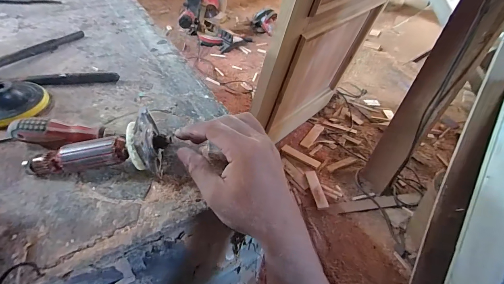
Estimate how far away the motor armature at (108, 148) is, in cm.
30.1
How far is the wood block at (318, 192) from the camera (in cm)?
117.4
